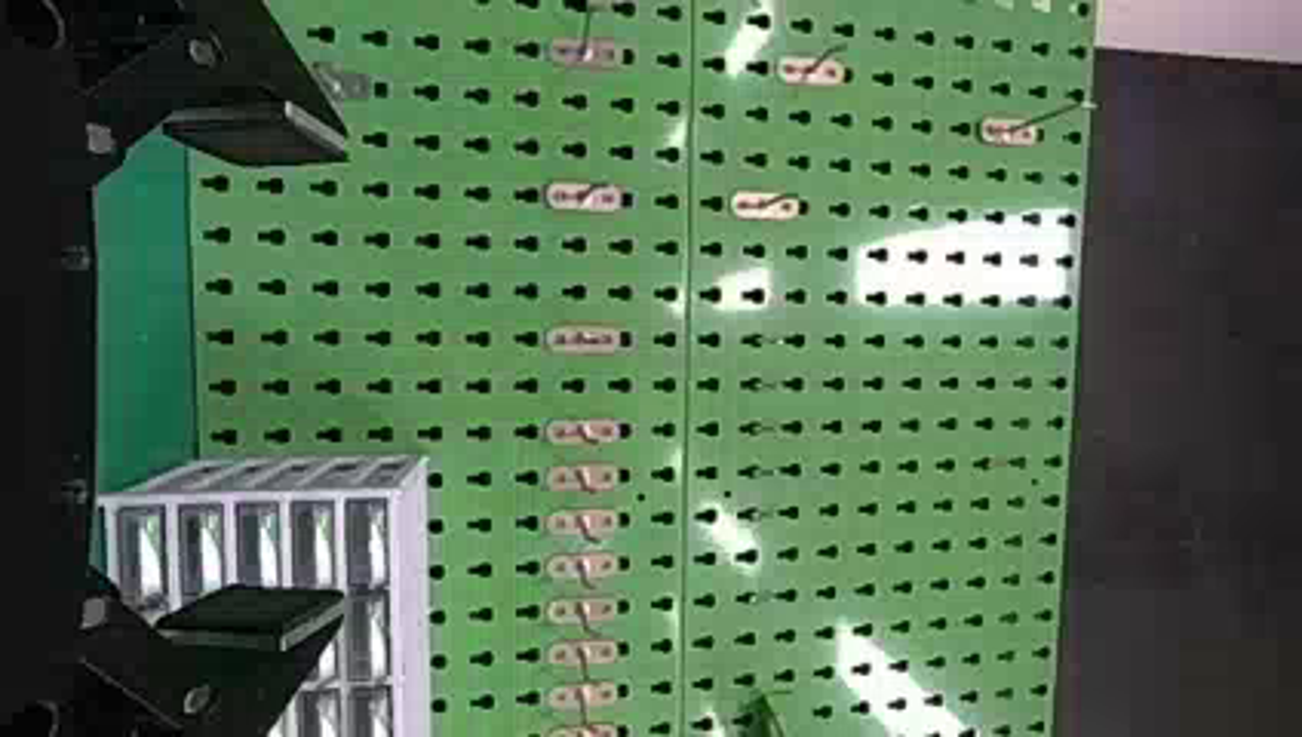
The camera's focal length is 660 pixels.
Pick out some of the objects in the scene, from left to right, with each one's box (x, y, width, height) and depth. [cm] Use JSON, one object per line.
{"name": "white plastic drawer cabinet", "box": [101, 458, 329, 279], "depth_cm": 53.1}
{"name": "green perforated pegboard", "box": [193, 0, 900, 737], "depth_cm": 72.9}

